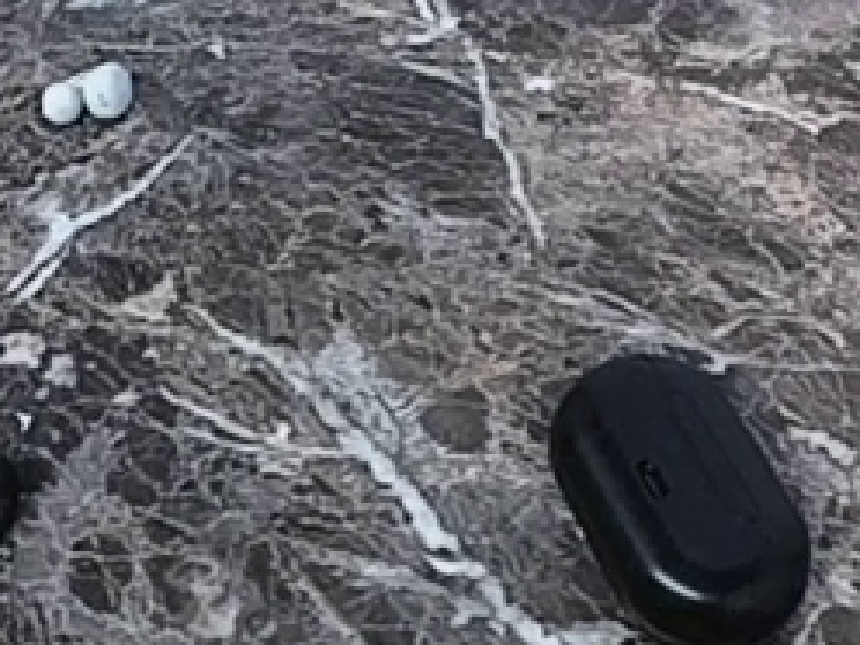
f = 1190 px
Prompt: Which border of the frame, right or left, lies nearest the black charging case seen at (x=684, y=511)?
Response: right

Prompt: Is the left half of the image free of the black charging case seen at (x=684, y=511)?
Response: yes

